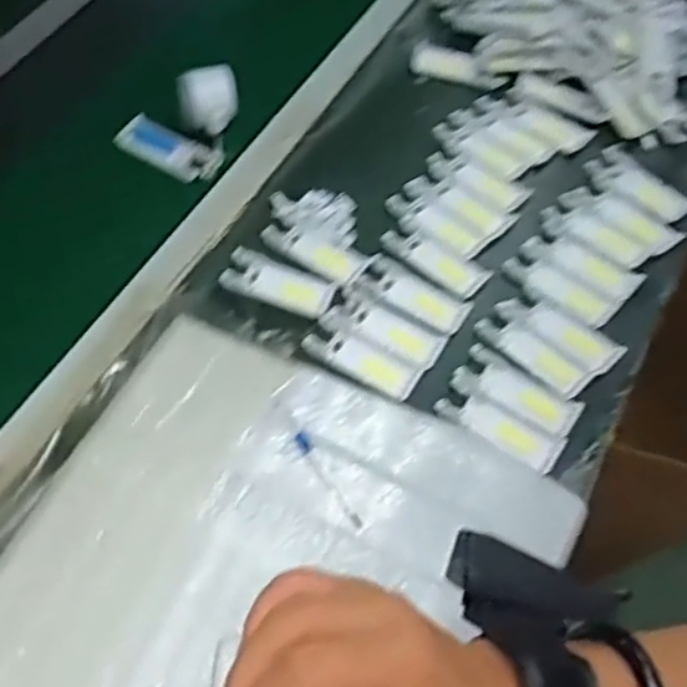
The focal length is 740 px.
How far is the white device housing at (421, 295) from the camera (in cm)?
71.7
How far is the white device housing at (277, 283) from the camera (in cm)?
72.5
